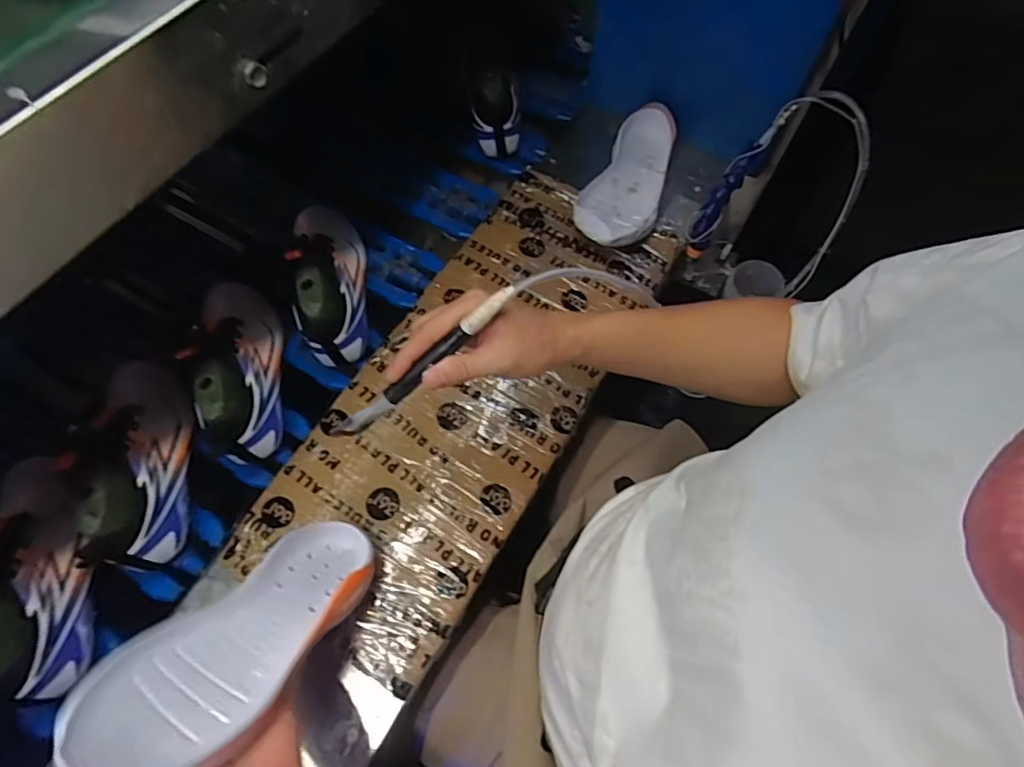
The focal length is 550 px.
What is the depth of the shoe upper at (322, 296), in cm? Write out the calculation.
Opposite edges: (323, 206), (329, 367)
Actual span parallel to the image plane ≈ 19.6 cm
Span in pixels = √((329 - 323)² + (367 - 206)²) = 161 px
Depth = focal length · actual span / span in pixels = 550 · 19.6 / 161 = 67.0 cm
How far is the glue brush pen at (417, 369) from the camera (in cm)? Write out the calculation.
Opposite edges: (345, 434), (518, 285)
Actual span parallel to the image plane ≈ 17.2 cm
Span in pixels = √((518 - 345)² + (434 - 285)²) = 228 px
Depth = focal length · actual span / span in pixels = 550 · 17.2 / 228 = 41.5 cm
